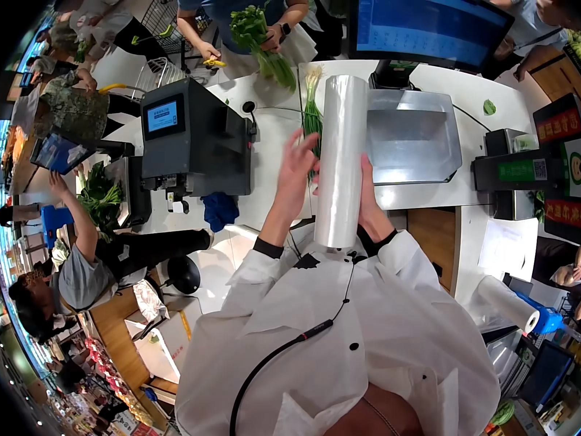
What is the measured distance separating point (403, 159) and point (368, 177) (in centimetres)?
29.7

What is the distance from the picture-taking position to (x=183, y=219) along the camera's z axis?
2.837 ft

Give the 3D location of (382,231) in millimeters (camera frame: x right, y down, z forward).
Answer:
(181, 27, 416)

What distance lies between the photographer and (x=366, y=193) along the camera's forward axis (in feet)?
1.277

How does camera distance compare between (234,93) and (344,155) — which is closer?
(344,155)

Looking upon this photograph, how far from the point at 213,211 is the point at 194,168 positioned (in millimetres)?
191

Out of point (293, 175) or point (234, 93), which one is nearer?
point (293, 175)

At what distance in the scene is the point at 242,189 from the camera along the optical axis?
2.479ft

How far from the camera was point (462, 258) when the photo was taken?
69.9 centimetres

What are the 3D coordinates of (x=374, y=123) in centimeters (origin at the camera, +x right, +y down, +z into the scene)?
(23.8, -27.8, 57.5)

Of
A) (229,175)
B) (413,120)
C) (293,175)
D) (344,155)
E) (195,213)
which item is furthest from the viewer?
(195,213)

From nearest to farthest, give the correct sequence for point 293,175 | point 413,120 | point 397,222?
point 293,175, point 413,120, point 397,222

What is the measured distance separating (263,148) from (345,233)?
0.517 meters

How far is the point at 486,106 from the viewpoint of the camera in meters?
0.593

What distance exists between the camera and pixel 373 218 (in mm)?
409

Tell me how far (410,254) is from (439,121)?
463 millimetres

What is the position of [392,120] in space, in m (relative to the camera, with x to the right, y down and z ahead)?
(0.296, -0.292, 0.565)

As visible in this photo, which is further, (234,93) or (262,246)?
(234,93)

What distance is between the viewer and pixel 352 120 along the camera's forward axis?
34.7 centimetres

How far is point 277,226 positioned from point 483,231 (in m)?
0.867

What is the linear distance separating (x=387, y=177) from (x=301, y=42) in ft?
2.267

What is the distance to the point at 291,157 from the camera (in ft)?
1.381

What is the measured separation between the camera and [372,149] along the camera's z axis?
589 mm
